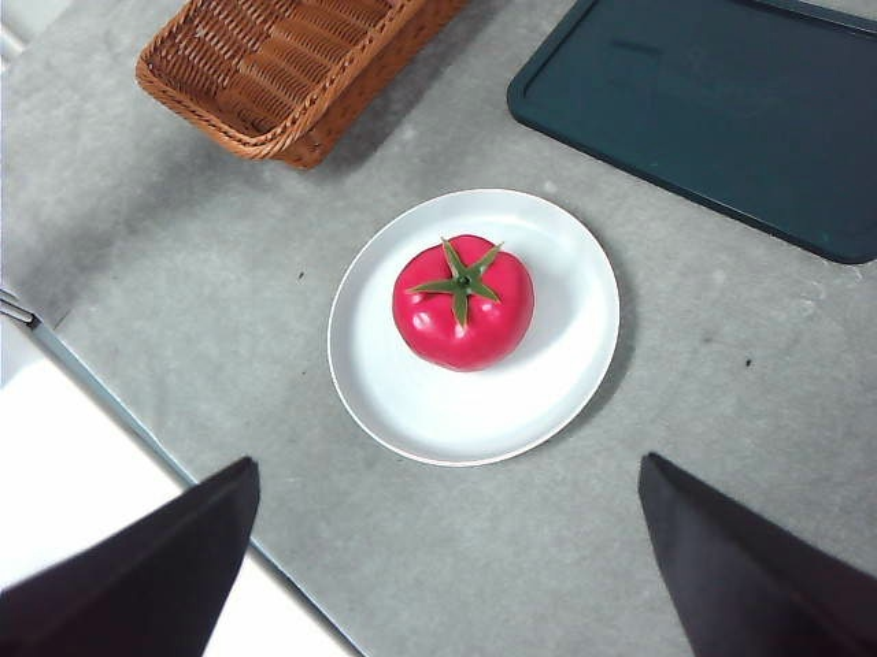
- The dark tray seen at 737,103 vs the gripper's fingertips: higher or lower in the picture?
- Higher
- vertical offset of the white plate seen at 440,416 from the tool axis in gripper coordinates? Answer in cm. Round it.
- Down by 12 centimetres
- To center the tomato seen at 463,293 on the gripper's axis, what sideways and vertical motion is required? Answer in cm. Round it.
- Right by 1 centimetre, down by 3 centimetres
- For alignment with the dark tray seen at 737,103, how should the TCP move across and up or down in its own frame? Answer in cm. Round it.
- Right by 19 centimetres, up by 6 centimetres
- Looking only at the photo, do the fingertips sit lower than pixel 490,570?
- No
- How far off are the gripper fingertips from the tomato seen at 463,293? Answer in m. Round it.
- 0.22 metres
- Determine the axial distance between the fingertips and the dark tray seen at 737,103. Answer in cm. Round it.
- 32 centimetres
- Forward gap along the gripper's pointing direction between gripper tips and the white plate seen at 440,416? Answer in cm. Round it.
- 23 centimetres
